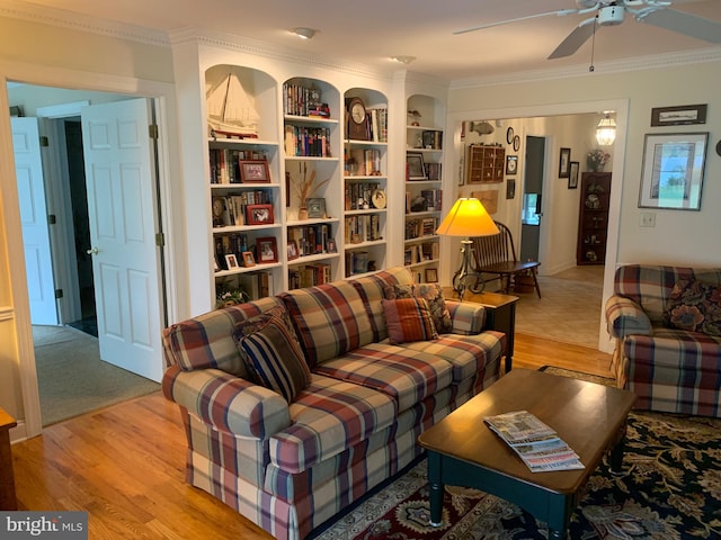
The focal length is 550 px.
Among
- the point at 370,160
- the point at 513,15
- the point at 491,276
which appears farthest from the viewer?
the point at 491,276

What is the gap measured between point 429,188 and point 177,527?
4.07m

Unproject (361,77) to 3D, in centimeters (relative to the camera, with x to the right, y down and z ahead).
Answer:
(0, -159, 456)

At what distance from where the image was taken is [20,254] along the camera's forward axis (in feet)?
10.0

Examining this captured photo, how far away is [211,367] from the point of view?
253 centimetres

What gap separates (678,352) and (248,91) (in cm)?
337

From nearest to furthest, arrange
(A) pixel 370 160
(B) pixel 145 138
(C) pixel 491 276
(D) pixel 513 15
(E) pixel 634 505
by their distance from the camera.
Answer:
(E) pixel 634 505, (D) pixel 513 15, (B) pixel 145 138, (A) pixel 370 160, (C) pixel 491 276

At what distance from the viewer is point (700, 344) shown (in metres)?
3.36

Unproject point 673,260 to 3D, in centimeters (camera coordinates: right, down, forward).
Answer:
(242, -7, 430)

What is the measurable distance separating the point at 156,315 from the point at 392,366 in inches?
73.2

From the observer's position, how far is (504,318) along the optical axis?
405cm

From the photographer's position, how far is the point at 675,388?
11.2ft

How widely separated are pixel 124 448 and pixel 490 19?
10.4ft

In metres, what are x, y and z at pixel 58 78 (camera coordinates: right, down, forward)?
(-1.68, -1.07, 3.08)

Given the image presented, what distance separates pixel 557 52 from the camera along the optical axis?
2.59 meters

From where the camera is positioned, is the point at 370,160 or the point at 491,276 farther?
the point at 491,276

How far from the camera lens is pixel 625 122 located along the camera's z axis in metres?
4.38

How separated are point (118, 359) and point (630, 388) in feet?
12.0

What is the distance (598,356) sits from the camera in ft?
15.2

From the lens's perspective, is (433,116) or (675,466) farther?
(433,116)

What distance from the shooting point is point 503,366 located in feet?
14.0

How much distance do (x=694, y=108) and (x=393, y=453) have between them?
11.1 feet
